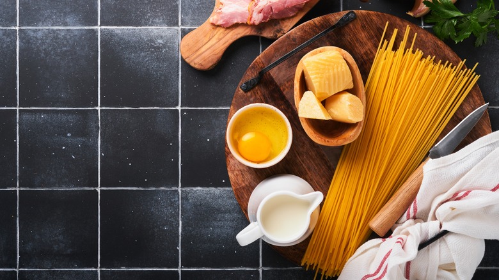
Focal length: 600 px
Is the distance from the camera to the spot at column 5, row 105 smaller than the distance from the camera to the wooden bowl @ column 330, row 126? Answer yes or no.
no
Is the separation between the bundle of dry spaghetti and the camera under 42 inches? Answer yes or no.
yes
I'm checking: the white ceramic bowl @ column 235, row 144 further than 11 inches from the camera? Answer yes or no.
yes
